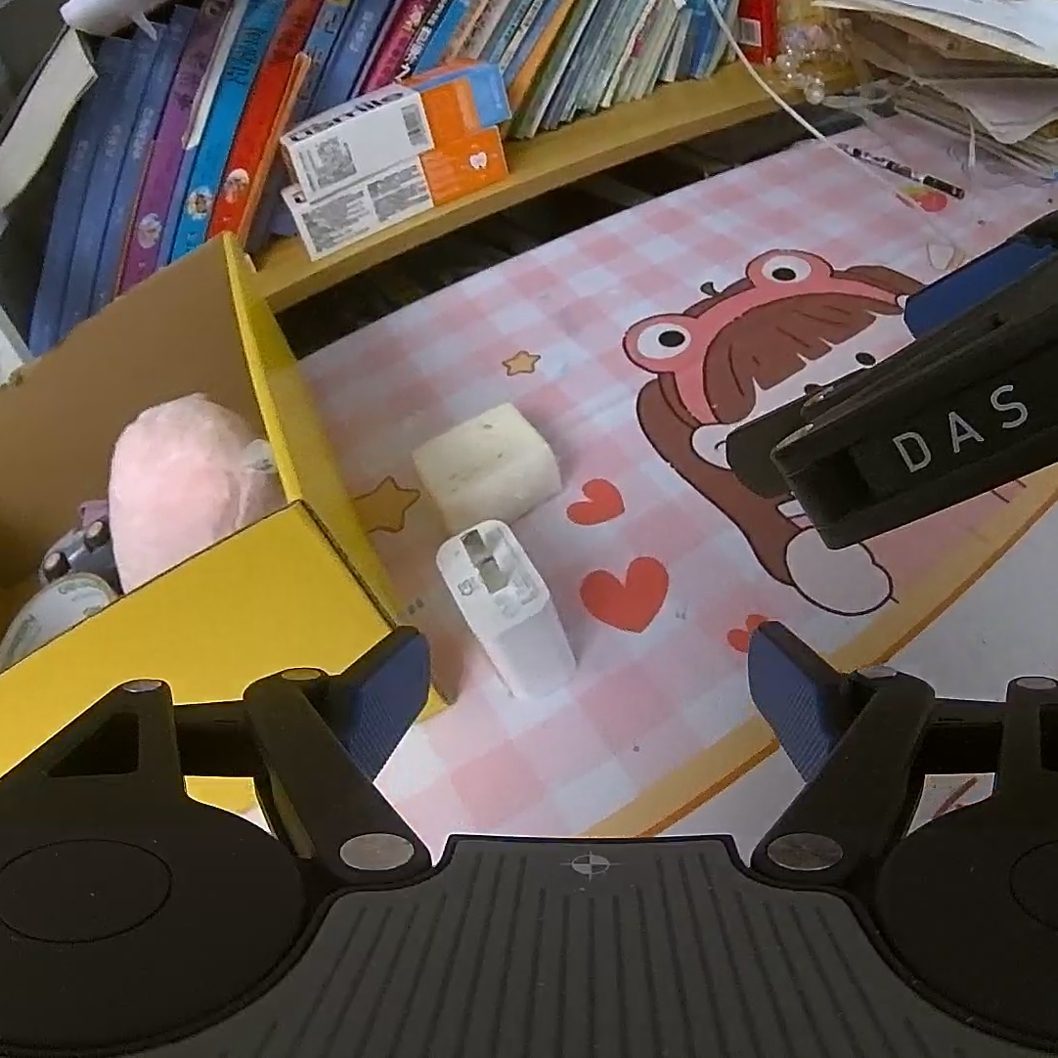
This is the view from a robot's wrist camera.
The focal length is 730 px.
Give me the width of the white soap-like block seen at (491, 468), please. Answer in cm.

5.1cm

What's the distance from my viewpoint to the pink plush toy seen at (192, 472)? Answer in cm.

22.3cm

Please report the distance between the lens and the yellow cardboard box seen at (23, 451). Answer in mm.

295mm

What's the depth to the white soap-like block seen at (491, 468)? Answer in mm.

293mm

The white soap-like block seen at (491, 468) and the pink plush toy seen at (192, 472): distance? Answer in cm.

11.9cm

